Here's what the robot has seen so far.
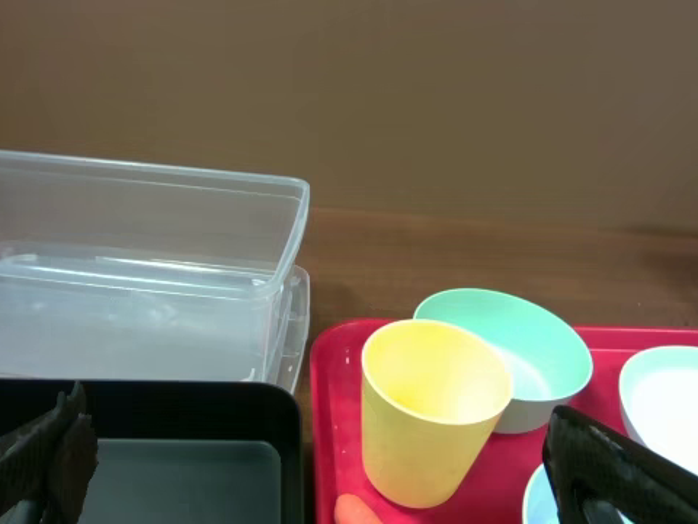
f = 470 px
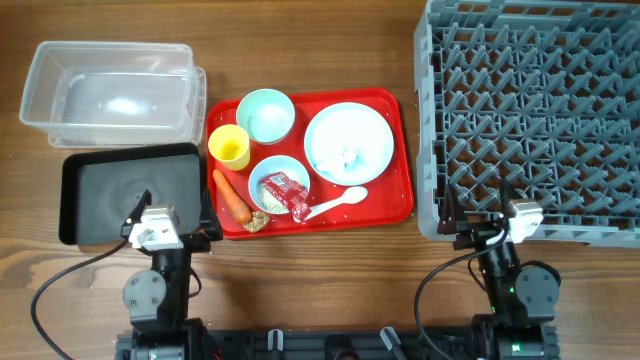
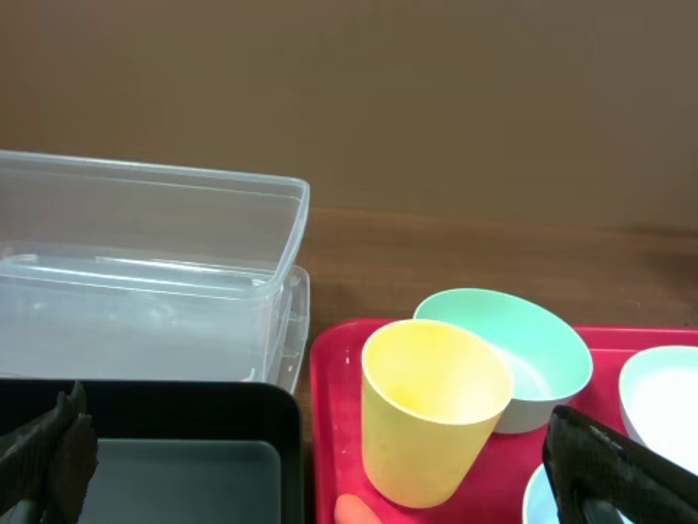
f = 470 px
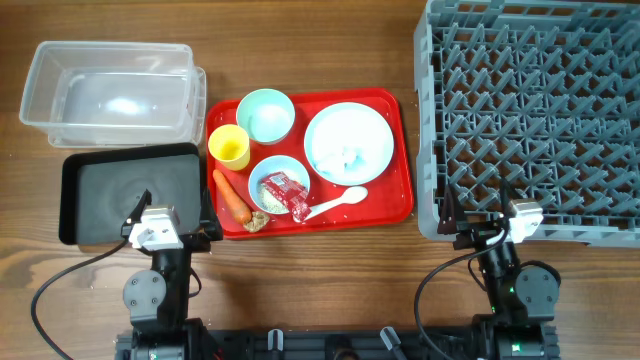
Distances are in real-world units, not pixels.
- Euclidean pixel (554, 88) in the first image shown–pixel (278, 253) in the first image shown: 38.1cm
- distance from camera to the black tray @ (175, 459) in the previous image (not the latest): 27.1cm
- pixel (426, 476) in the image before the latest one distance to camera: 24.0cm
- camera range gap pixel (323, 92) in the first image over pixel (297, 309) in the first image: 13.9cm
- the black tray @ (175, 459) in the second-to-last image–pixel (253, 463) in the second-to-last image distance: 4.6cm
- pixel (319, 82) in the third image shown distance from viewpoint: 54.8cm
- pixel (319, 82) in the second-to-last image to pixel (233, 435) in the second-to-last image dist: 41.2cm
